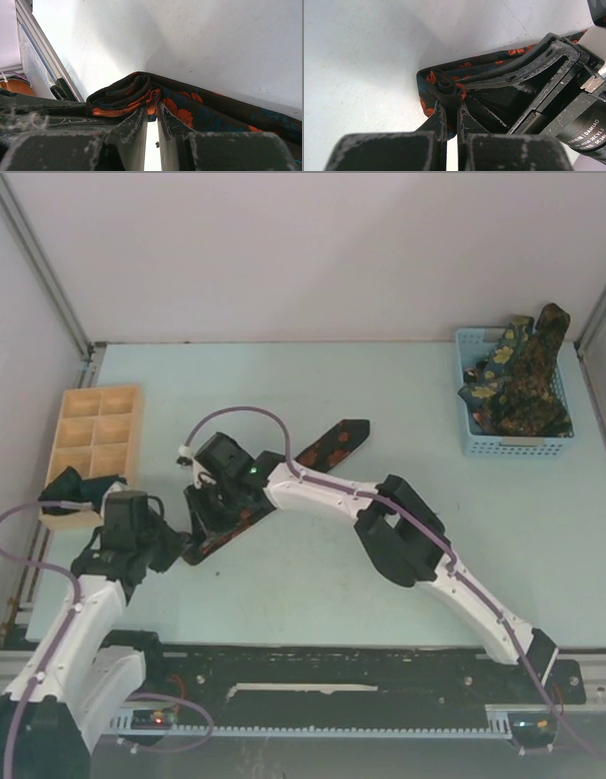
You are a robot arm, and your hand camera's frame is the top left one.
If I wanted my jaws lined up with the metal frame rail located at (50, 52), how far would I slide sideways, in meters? 0.211 to the left
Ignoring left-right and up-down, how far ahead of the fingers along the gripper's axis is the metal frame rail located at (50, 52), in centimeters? 17.2
